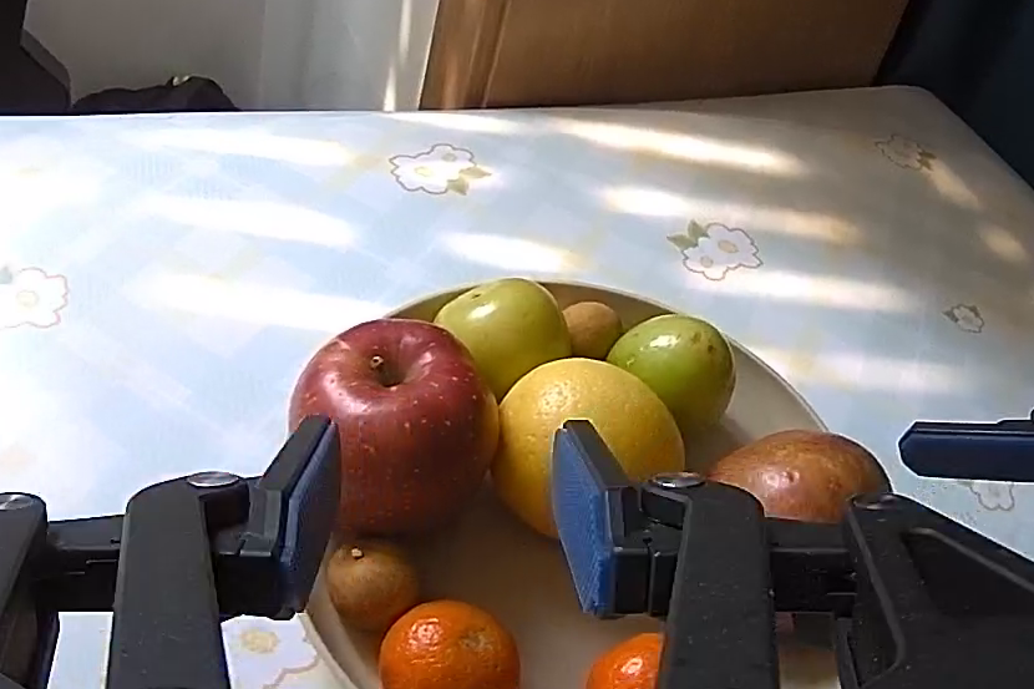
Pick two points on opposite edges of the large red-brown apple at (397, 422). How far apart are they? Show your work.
Real size ≈ 6.2 cm
Edge pixels: (355, 327), (443, 524)
Apparent size = √((443 − 355)² + (524 − 327)²) = 216 px
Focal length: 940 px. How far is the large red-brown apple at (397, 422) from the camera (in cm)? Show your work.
Depth = focal length × real size ÷ apparent size = 940 × 6.2 ÷ 216 = 27.0 cm
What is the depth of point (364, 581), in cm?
23.8
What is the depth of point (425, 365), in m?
0.26
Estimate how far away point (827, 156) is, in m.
0.51
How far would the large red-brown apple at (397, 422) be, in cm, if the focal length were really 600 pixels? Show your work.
Depth = focal length × real size ÷ apparent size = 600 × 6.2 ÷ 216 = 17.2 cm
